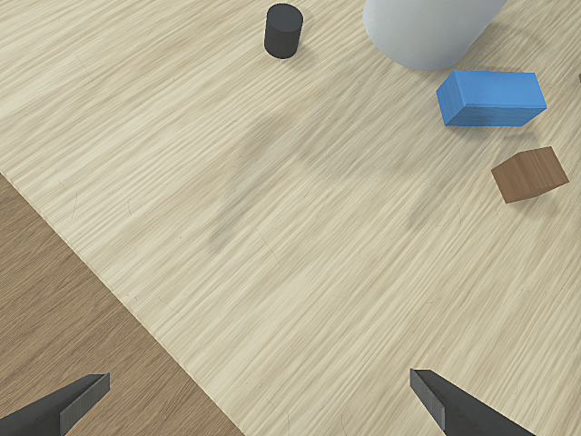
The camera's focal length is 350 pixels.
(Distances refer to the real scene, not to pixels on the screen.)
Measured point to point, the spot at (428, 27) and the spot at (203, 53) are 15.3 cm apart.
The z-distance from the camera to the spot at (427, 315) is 20.5 cm.
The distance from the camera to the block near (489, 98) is 23.2 cm.
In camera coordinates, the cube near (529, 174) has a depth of 21.7 cm.
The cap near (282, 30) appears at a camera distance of 22.6 cm.
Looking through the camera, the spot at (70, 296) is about 83.7 cm away.
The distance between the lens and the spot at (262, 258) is 20.1 cm.
